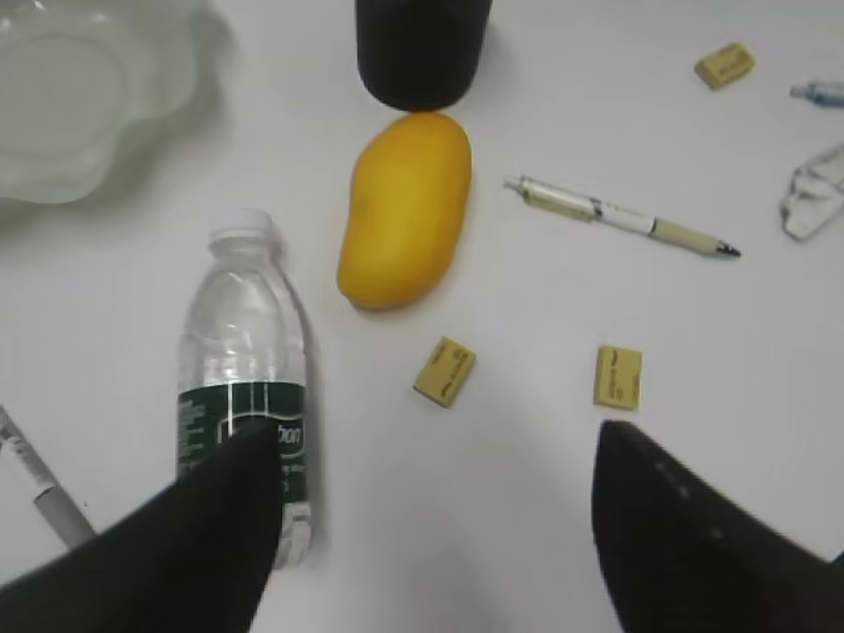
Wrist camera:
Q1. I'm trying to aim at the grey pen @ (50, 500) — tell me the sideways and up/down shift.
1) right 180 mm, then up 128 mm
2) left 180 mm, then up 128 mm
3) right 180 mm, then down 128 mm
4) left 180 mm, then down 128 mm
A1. 4

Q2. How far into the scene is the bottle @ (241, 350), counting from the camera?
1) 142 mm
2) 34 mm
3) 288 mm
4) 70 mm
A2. 3

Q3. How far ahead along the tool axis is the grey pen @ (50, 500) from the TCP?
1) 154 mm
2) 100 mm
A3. 1

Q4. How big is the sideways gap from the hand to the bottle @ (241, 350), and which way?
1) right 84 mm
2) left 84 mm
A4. 2

